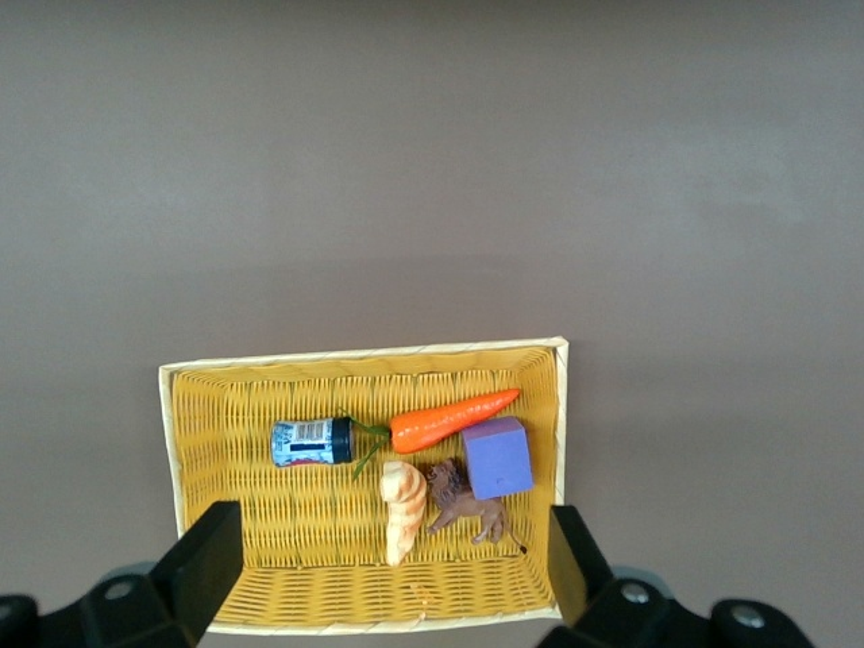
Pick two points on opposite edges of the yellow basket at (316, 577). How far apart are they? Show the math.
Actual size: about 38.2 cm
Opposite edges: (175, 504), (563, 479)
Apparent size = sqrt((563 - 175)^2 + (504 - 479)^2) = 389 px
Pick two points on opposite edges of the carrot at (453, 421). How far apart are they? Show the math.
Actual size: about 11.5 cm
Opposite edges: (392, 436), (500, 411)
Apparent size = sqrt((500 - 392)^2 + (436 - 411)^2) = 111 px
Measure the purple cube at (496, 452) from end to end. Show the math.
Actual size: about 7.4 cm
Opposite edges: (491, 420), (504, 495)
Apparent size = sqrt((504 - 491)^2 + (495 - 420)^2) = 76 px
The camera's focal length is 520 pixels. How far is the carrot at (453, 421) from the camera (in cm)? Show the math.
Depth = focal length * actual size / apparent size = 520 * 11.5 / 111 = 53.9 cm
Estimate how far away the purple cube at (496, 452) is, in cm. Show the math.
Depth = focal length * actual size / apparent size = 520 * 7.4 / 76 = 50.6 cm
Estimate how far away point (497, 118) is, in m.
0.530
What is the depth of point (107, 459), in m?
0.559
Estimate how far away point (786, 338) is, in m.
0.567
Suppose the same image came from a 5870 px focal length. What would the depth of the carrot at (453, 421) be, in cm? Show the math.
Depth = focal length * actual size / apparent size = 5870 * 11.5 / 111 = 608.2 cm
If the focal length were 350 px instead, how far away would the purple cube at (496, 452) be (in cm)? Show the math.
Depth = focal length * actual size / apparent size = 350 * 7.4 / 76 = 34.1 cm
